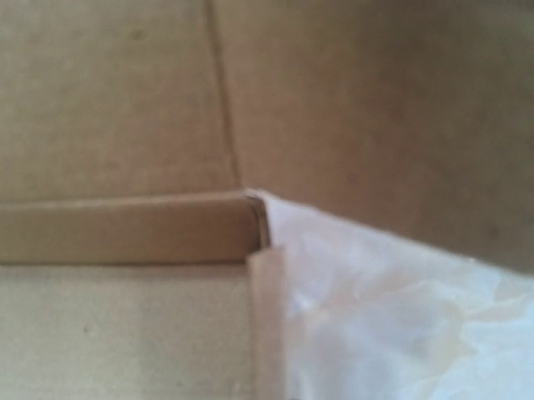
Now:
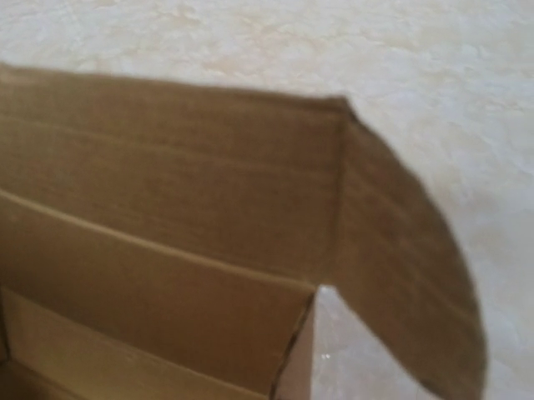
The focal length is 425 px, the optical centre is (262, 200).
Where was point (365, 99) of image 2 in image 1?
out of view
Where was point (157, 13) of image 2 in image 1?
out of view
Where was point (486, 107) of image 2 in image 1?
out of view
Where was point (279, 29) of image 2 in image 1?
out of view
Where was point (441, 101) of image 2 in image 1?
out of view
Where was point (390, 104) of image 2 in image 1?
out of view
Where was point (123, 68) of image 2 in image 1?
out of view
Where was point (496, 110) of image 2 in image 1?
out of view
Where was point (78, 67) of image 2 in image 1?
out of view
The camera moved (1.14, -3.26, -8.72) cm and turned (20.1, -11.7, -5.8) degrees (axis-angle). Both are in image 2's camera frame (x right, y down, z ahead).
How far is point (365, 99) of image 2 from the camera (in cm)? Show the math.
In image 1: out of view, so can't triangulate
Depth by eye: about 29.3 cm
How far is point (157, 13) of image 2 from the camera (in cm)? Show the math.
In image 1: out of view, so can't triangulate
Depth by eye: about 39.6 cm
